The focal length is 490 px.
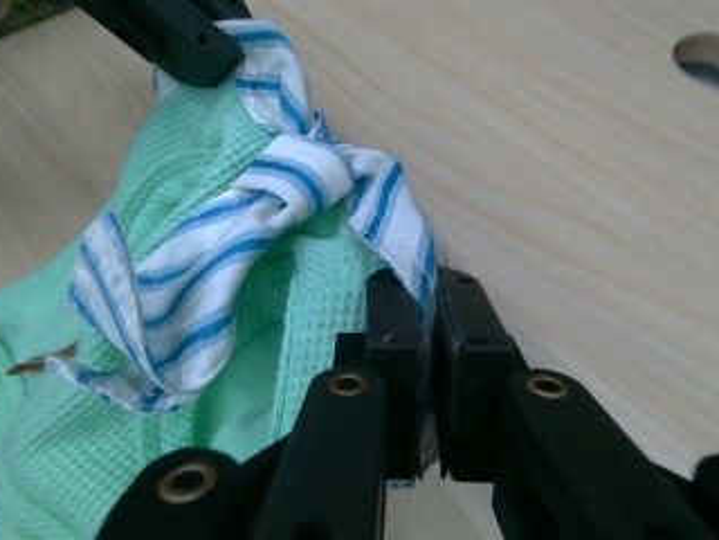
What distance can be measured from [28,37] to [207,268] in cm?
30.0

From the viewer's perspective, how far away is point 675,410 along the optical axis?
0.545ft

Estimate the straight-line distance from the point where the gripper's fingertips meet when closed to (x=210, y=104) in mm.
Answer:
71

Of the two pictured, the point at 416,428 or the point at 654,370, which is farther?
the point at 654,370

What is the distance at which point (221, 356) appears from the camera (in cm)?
9.3

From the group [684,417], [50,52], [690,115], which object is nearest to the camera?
[684,417]

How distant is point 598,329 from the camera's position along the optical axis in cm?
18.3

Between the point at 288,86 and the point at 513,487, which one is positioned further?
the point at 288,86

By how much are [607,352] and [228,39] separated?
0.532 feet

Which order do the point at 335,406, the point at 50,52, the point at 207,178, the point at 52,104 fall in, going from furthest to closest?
the point at 50,52 → the point at 52,104 → the point at 207,178 → the point at 335,406

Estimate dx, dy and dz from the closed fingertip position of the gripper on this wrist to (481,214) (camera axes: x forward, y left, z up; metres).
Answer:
(0.100, -0.042, 0.030)

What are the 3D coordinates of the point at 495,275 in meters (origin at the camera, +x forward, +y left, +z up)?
(0.197, -0.055, -0.002)

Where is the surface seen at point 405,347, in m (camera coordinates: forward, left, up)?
(0.071, -0.007, -0.011)

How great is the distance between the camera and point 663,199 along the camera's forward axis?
213 millimetres

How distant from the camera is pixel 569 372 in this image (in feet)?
0.57

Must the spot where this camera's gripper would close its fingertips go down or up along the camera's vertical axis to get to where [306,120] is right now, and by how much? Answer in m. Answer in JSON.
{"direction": "up", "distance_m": 0.040}

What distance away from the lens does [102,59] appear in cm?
28.1

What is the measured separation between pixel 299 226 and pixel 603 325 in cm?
13.8

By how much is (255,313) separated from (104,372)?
0.03 metres

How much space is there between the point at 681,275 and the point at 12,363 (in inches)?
10.16

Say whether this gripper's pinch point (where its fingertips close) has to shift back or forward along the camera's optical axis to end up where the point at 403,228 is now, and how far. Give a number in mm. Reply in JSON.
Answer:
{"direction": "back", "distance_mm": 18}

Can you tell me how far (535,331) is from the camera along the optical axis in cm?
18.4

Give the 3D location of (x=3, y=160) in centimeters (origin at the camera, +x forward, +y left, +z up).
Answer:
(24.3, 17.6, 5.4)

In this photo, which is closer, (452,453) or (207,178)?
(452,453)

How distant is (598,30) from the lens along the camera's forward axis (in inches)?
10.86

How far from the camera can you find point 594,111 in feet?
0.80

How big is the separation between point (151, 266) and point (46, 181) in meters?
0.18
